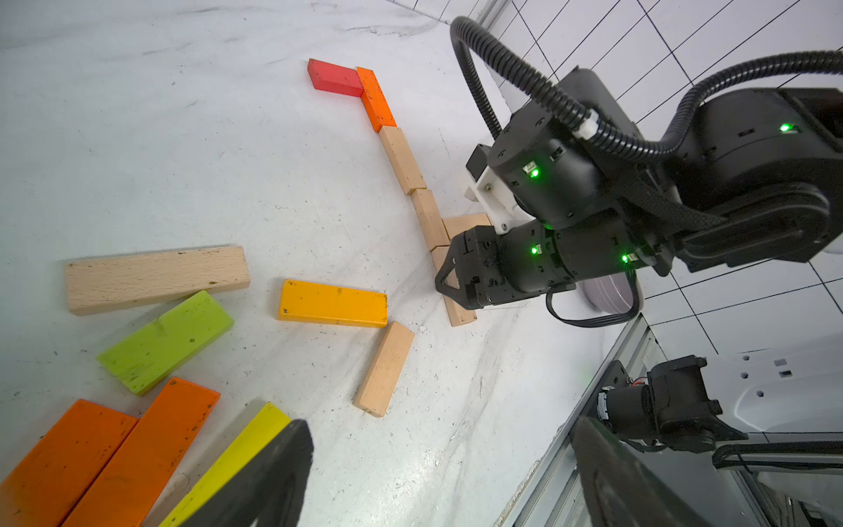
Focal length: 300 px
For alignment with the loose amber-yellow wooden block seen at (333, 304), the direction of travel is left.
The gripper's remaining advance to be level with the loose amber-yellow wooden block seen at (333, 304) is 5.9 inches.
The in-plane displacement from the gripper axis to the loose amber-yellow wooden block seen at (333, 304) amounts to 3.4 inches left and 2.2 inches down.
